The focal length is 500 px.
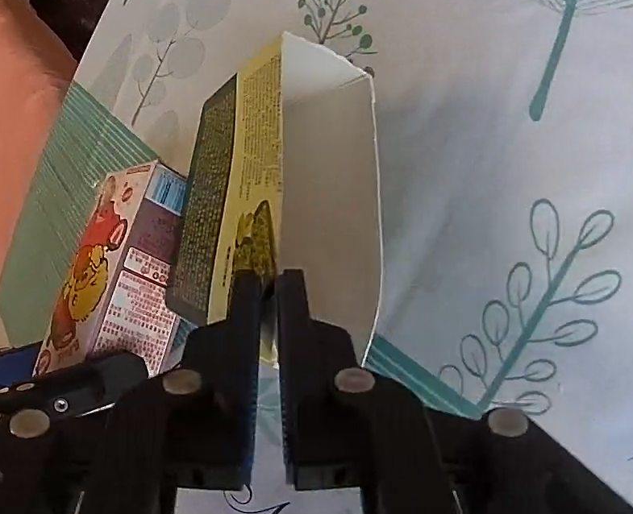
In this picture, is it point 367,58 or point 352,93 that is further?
point 367,58

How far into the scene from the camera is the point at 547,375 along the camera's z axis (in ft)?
0.449

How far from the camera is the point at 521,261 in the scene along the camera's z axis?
5.75 inches

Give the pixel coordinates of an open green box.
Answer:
(275, 167)

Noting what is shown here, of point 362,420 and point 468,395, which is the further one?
point 468,395

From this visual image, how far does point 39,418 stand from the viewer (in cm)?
7.1

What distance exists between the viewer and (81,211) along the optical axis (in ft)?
1.044

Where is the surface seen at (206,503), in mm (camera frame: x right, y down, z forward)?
(-48, 120, 212)

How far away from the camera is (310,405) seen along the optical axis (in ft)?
0.275

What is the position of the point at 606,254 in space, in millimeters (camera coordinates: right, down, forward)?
(86, 4, 130)

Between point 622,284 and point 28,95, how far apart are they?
3.225ft

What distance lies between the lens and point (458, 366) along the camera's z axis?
0.155 m

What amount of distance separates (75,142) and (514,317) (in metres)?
0.332

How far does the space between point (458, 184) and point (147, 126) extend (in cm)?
19.9

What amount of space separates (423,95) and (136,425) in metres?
0.148

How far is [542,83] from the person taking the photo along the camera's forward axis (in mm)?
145

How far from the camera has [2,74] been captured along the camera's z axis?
0.952m

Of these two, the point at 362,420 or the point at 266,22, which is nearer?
the point at 362,420
